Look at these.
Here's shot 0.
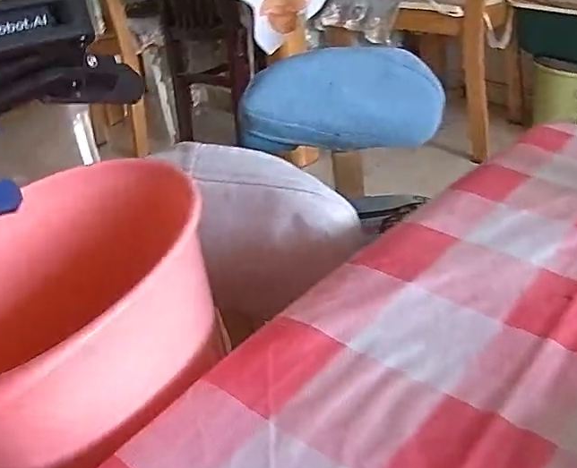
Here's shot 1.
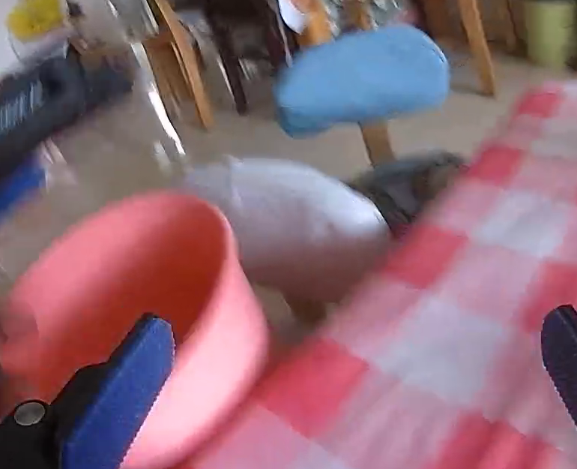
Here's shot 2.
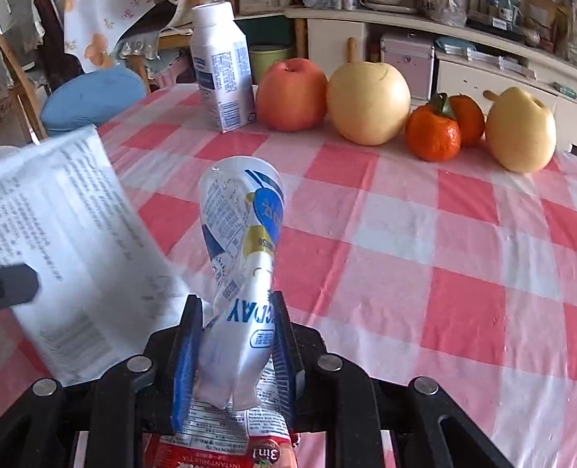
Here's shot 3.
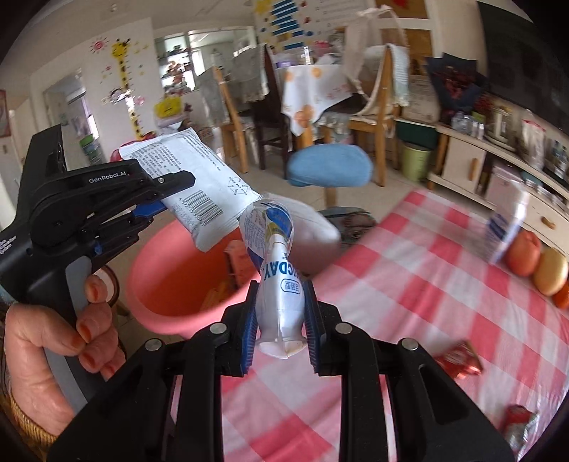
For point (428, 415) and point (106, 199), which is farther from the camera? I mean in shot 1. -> point (106, 199)
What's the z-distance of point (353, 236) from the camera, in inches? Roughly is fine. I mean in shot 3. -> 24
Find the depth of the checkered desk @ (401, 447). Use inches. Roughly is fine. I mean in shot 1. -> 8
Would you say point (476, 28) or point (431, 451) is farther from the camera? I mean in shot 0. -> point (476, 28)
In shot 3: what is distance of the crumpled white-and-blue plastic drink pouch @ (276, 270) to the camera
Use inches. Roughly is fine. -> 4
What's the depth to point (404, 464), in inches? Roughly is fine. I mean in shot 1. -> 8
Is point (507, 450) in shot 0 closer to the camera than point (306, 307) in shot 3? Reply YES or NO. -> NO
